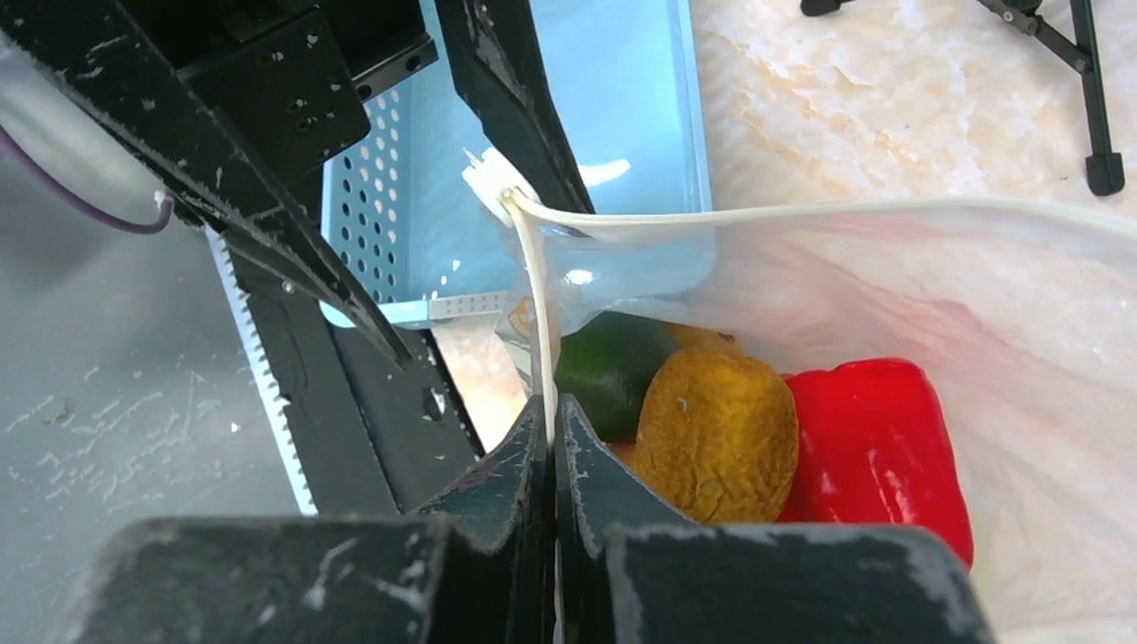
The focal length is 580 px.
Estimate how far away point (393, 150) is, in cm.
39.0
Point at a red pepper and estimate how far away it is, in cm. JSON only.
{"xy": [874, 476], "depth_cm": 19.4}
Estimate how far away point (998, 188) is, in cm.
31.8
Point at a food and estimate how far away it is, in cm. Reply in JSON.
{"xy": [712, 456], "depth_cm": 18.4}
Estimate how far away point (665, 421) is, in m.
0.196
